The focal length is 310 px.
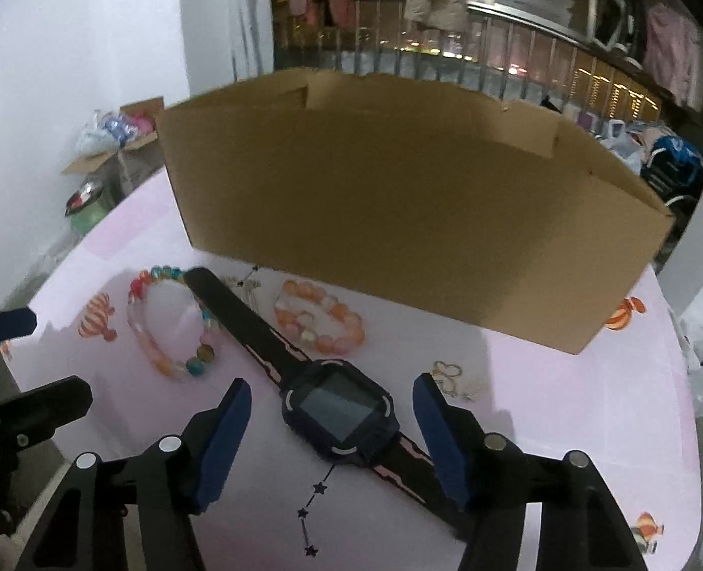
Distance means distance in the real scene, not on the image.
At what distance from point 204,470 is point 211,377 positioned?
0.307 ft

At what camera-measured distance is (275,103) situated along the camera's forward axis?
26.5 centimetres

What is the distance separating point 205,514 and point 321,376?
8.6 cm

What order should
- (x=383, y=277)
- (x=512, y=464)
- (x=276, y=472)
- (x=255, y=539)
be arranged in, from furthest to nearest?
(x=383, y=277)
(x=276, y=472)
(x=255, y=539)
(x=512, y=464)

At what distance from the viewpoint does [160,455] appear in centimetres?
6.0

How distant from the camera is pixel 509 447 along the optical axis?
0.068 meters

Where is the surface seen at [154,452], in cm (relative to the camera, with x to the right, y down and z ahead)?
(-5.1, 4.3, 6.0)

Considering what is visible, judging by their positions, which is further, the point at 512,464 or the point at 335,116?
the point at 335,116

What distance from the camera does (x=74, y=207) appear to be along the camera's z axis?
745 mm

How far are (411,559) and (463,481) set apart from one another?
0.071m

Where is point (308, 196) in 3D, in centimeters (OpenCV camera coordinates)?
(-2.1, -4.5, 15.1)

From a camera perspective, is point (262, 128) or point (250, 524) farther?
point (262, 128)

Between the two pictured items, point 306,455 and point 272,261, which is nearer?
point 306,455

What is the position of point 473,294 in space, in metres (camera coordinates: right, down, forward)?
(0.066, 0.004, 0.159)

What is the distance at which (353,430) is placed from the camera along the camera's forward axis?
12.1cm

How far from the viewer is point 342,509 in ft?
0.348

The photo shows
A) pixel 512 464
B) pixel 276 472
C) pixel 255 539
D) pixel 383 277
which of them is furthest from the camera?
pixel 383 277

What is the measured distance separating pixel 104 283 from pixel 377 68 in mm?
2261

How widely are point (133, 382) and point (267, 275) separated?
11.1 centimetres

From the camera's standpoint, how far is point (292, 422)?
0.126m

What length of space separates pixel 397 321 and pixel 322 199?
8.1 cm

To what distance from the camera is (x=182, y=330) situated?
0.167m

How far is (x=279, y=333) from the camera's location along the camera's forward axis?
0.533 ft
